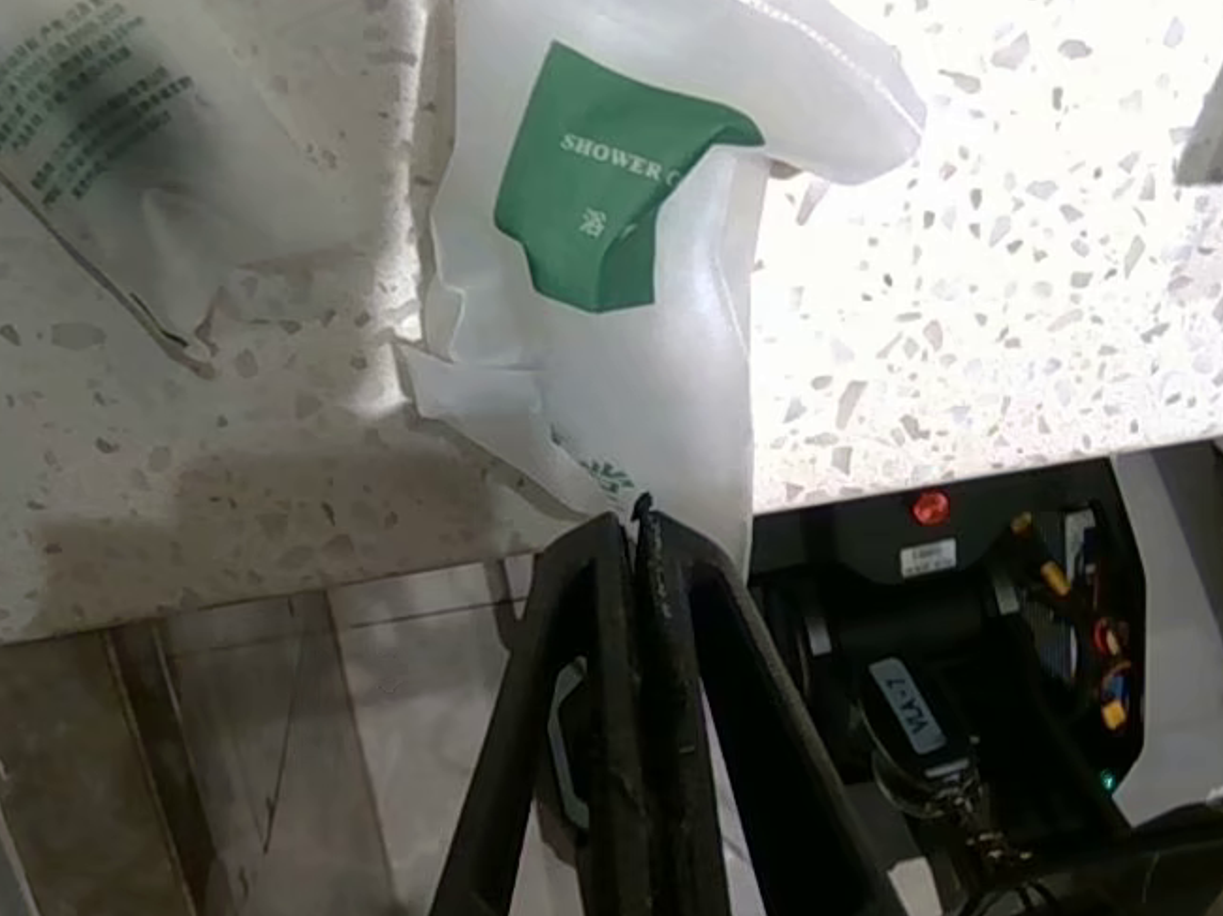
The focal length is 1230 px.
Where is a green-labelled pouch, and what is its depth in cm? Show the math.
Pixel: (603, 262)
Edges: (573, 306), (657, 87)
Size in pixels = √((657 - 573)² + (306 - 87)²) = 235 px
True size ≈ 2.6 cm
Depth = focal length × true size / size in pixels = 1230 × 2.6 / 235 = 13.6 cm
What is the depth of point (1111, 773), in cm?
100.4
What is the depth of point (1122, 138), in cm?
18.1
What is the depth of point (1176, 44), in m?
0.176
